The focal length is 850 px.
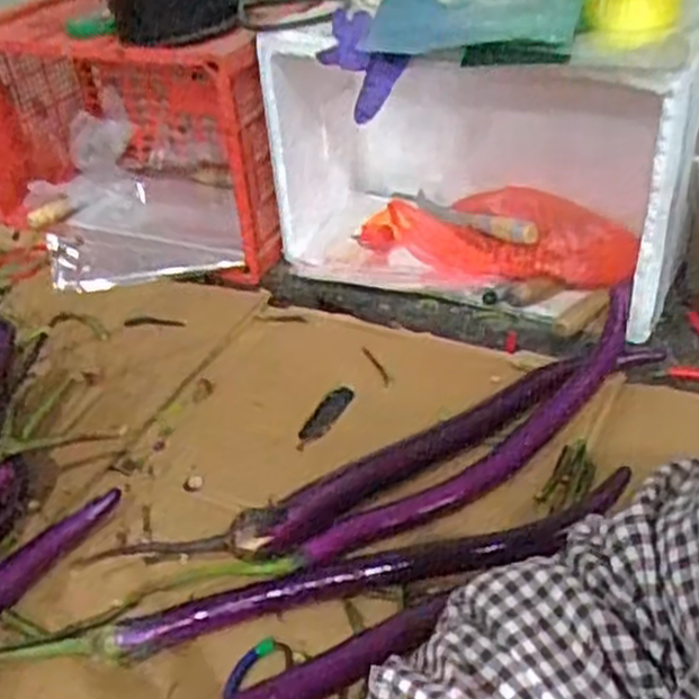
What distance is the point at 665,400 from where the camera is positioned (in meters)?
0.82

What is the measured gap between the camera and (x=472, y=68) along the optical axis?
2.756 ft

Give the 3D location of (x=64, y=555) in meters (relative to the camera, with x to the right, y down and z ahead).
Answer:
(-0.231, 0.167, 0.685)

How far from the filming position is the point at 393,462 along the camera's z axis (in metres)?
0.73

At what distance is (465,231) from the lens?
3.190ft

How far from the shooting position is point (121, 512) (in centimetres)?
72.1

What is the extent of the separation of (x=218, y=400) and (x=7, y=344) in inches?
8.24

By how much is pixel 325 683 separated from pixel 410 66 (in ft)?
1.88

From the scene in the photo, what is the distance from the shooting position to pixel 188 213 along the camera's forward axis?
1197 mm

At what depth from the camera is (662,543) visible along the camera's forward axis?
0.36 metres

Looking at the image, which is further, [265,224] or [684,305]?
[265,224]

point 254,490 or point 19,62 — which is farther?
point 19,62

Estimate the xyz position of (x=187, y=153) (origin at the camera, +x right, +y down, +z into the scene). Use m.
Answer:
(-0.235, -0.283, 1.242)

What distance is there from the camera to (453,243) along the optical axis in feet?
3.14

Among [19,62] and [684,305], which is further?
[19,62]

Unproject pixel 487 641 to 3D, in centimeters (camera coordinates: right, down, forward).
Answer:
(5.8, 12.1, 35.3)

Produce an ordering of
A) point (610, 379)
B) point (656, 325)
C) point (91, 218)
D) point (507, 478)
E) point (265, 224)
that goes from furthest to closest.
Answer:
point (91, 218), point (265, 224), point (656, 325), point (610, 379), point (507, 478)

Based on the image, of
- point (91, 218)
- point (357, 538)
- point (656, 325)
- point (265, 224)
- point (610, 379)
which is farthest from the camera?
point (91, 218)

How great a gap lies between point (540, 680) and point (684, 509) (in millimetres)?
94

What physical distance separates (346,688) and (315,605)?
0.08 m

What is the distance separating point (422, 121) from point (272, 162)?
0.596 ft

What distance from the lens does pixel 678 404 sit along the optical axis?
0.81 meters

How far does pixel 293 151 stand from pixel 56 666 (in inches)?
24.57
